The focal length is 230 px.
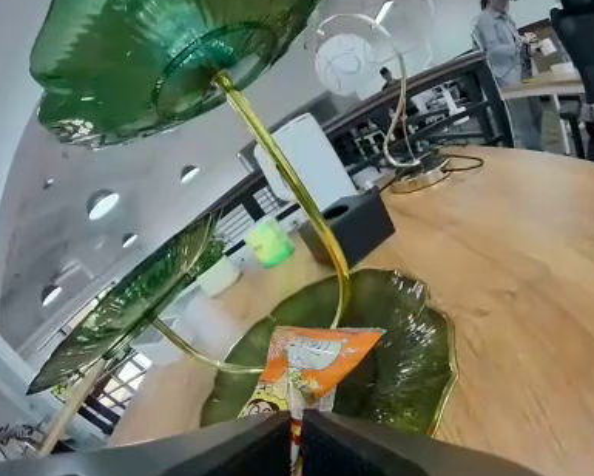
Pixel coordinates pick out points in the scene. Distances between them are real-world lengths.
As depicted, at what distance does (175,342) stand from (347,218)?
0.274 m

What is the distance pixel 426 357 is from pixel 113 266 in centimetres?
671.4

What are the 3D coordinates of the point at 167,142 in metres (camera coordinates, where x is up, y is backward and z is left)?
(2.353, -5.159, 2.993)

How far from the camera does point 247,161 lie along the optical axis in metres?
5.812

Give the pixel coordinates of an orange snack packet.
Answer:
(315, 362)

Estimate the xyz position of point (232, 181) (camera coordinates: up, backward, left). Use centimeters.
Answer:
(144.0, -585.5, 160.0)

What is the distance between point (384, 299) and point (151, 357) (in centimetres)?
54.2

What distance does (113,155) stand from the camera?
12.884 ft

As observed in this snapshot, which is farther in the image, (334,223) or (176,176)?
(176,176)

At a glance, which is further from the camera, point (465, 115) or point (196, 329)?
point (465, 115)

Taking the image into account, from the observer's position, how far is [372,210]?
0.353 m

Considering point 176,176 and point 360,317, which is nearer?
point 360,317

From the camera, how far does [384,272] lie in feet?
0.749

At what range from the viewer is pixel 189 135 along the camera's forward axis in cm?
525.4

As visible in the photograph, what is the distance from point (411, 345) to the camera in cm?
15.1

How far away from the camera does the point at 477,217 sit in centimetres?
27.8

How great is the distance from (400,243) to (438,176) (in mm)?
236

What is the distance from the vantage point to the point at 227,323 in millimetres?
443
